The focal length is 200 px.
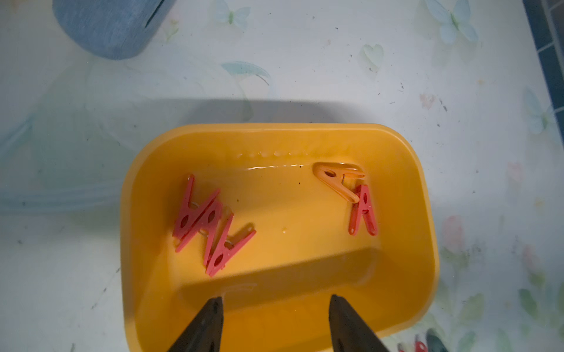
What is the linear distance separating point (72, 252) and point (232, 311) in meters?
0.145

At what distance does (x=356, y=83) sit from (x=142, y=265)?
0.967 ft

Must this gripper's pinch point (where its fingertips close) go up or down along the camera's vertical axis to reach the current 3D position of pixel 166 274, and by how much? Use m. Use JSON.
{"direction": "down", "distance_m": 0.020}

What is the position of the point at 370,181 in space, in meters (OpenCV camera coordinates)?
(0.112, -0.006, 0.233)

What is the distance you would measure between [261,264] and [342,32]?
0.295 metres

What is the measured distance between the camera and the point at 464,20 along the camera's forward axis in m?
0.336

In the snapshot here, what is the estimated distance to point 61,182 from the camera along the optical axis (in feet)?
0.557

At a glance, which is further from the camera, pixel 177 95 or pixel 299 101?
pixel 299 101

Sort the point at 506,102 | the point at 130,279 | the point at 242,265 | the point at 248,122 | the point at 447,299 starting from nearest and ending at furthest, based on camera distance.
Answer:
the point at 130,279 → the point at 242,265 → the point at 248,122 → the point at 447,299 → the point at 506,102

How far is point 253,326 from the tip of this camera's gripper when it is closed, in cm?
10.7

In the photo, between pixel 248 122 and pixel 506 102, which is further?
pixel 506 102

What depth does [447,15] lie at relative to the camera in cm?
32.6

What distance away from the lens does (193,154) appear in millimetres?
167

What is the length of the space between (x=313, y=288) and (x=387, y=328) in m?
0.071

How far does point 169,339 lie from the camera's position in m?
0.143

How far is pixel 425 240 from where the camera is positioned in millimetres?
182

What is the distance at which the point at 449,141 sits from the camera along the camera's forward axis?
29.3 cm

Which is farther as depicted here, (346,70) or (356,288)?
(346,70)

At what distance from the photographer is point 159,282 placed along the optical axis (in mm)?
155

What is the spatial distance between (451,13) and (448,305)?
0.427m

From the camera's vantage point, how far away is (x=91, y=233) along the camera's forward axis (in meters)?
0.171

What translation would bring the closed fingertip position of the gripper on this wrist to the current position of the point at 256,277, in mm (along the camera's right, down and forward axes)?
(-20, 34, 102)

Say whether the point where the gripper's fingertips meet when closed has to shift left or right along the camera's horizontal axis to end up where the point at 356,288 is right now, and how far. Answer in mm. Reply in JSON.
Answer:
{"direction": "right", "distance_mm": 88}

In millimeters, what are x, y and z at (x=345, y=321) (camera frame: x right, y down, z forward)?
(26, 47, 74)

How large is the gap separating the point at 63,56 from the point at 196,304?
24.6cm

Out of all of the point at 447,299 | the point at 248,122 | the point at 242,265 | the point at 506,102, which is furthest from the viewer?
the point at 506,102

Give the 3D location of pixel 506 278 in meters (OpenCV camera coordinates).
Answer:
(0.340, 0.126, 0.290)
